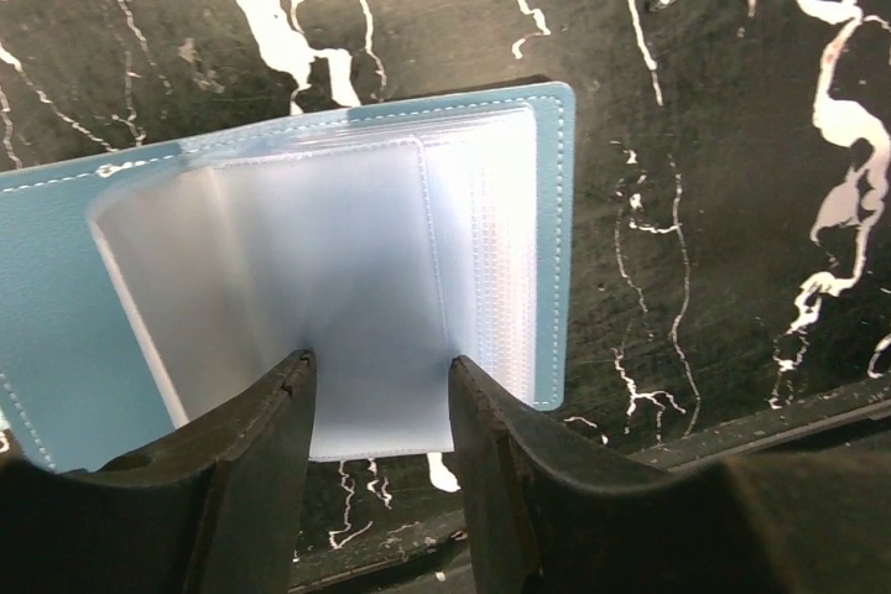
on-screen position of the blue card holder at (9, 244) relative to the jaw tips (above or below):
above
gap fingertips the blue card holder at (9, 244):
10.1 centimeters
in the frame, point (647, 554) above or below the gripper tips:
below
